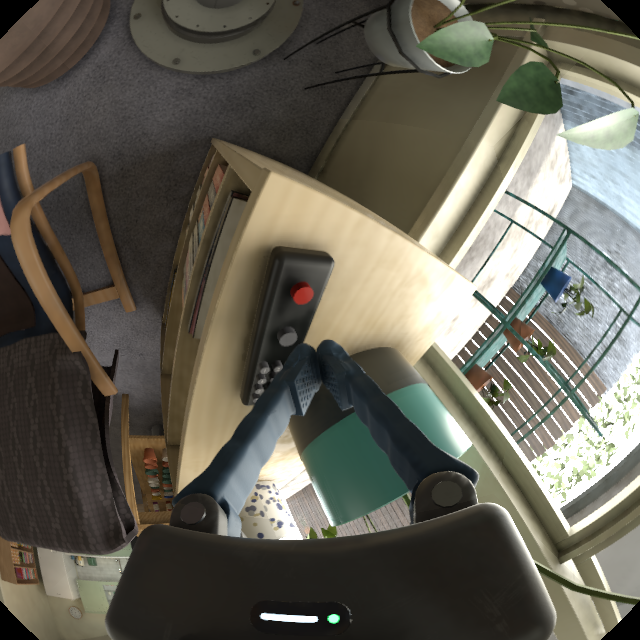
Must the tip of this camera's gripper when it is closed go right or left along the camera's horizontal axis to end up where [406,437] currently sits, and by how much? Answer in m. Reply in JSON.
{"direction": "right", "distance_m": 0.032}

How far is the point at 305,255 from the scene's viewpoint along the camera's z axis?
6.29 inches

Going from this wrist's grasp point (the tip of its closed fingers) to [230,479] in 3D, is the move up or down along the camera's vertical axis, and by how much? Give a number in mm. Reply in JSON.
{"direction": "down", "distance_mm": 30}

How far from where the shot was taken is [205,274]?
0.334 m

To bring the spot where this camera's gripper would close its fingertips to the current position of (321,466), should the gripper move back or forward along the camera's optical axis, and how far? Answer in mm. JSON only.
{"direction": "forward", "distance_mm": 61}

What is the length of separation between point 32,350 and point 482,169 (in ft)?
3.943

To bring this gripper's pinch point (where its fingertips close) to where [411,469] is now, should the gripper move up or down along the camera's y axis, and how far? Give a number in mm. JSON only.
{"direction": "down", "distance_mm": 22}

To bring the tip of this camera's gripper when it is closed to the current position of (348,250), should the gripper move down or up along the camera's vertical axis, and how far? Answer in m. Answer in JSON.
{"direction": "up", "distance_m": 0.082}

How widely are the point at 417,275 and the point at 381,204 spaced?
1.390ft

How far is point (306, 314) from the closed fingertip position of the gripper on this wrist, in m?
0.038

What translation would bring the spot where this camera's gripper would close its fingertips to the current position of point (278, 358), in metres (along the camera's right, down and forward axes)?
(-0.034, 0.004, 0.038)

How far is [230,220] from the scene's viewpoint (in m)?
0.289

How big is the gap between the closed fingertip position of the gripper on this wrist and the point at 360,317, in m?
0.093

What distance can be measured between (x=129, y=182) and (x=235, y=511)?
0.966m

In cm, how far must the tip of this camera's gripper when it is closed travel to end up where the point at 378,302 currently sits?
10.5

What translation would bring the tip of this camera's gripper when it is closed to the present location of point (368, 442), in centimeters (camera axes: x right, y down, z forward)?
(4.6, 8.6, 4.3)

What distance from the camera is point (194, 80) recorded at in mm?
477

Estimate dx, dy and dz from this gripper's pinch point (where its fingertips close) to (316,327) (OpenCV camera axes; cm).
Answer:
(-0.3, -2.2, 6.0)

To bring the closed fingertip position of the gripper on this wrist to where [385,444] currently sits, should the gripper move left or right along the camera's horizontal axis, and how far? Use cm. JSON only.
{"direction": "right", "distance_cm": 2.8}

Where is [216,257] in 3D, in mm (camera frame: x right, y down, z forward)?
(-137, -83, 313)
